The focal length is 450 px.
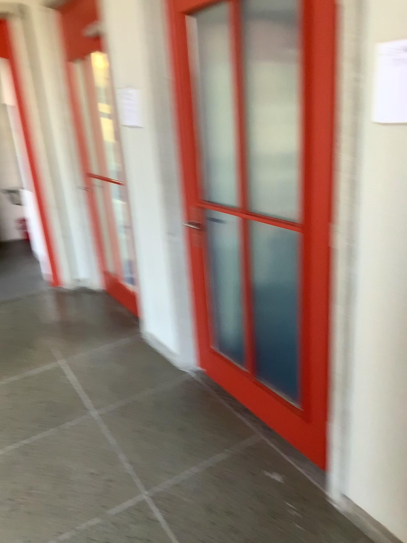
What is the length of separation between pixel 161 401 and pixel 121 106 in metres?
1.69

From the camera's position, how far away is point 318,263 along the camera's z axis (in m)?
1.58

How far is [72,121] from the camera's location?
144 inches

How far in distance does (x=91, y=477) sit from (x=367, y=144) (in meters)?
1.81

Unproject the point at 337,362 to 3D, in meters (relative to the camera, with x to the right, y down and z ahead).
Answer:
(0.48, 0.35, 1.62)

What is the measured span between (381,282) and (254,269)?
0.75 metres

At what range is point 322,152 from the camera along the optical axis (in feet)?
4.70

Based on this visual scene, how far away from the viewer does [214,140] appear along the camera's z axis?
6.88 feet

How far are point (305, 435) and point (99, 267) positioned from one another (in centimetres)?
238

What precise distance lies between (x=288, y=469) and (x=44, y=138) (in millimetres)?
3278

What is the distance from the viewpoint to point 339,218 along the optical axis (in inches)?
57.0

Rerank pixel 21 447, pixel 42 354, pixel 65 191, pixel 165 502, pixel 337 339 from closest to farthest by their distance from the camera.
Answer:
pixel 337 339
pixel 165 502
pixel 21 447
pixel 42 354
pixel 65 191

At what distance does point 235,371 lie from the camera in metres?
2.41

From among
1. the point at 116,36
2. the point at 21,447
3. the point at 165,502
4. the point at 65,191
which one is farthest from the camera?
the point at 65,191

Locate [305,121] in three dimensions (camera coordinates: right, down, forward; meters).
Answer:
(0.35, -0.50, 1.56)

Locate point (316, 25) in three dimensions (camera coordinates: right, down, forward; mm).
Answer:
(342, -723, 1361)

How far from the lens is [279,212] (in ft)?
6.24

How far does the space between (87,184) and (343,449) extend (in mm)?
2770

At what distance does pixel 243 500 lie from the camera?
1888 mm

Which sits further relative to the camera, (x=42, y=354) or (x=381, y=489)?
(x=42, y=354)

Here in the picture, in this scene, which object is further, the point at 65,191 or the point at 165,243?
the point at 65,191

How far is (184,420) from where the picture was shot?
240cm

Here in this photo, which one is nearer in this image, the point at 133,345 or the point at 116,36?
the point at 116,36
